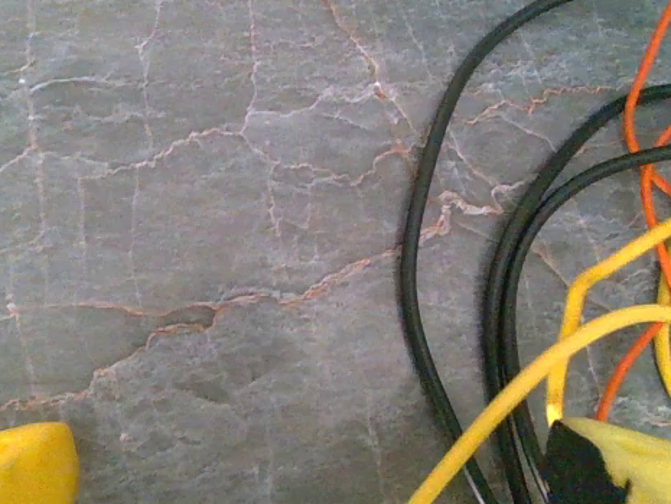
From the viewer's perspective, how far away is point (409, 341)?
11.6cm

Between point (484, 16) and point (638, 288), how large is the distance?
0.071 metres

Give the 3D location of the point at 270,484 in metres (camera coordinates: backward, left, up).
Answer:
(-0.107, 0.012, -0.044)

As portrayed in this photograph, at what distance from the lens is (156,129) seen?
0.112m

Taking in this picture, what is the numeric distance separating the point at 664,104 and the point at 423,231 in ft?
0.230

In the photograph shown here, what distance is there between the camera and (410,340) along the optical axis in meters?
0.116

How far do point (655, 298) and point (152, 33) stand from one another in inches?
4.87

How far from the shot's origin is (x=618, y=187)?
0.133m

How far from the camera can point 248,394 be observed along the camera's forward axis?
10.8 cm

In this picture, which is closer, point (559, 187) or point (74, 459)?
point (74, 459)

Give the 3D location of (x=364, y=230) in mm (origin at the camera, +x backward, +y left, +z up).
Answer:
(-118, -6, 4)

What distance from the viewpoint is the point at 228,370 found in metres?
0.108

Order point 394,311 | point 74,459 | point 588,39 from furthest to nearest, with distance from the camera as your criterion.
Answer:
point 588,39
point 394,311
point 74,459

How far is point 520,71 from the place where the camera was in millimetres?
132

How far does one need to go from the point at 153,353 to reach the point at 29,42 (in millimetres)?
67

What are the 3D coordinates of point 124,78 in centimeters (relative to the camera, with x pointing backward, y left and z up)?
(-11.2, 4.3, 3.5)

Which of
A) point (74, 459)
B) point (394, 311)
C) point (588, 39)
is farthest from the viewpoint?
point (588, 39)

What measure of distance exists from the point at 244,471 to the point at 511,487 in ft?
0.174

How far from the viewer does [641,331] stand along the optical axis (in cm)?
12.8

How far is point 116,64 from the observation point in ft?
0.367

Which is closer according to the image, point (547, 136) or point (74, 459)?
point (74, 459)

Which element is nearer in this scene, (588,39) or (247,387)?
(247,387)
